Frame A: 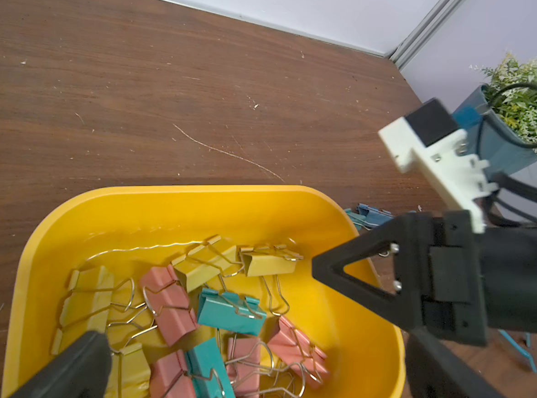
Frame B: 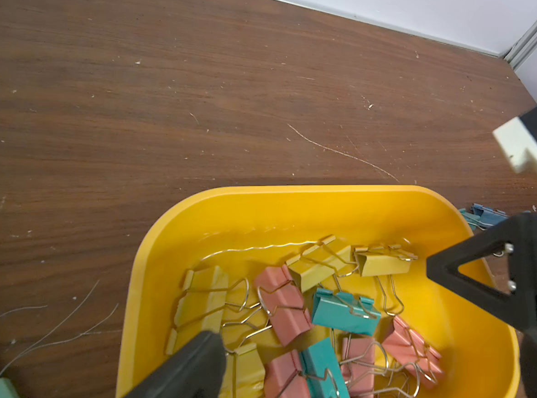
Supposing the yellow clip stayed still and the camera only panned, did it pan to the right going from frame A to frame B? no
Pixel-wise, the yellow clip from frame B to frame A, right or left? left
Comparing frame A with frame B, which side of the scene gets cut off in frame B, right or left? right
